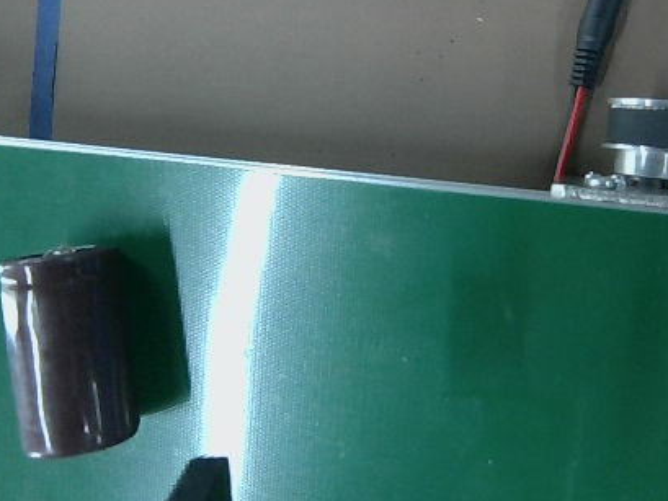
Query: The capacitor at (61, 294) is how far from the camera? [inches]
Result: 8.1 in
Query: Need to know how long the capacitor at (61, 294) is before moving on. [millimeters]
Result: 57 mm
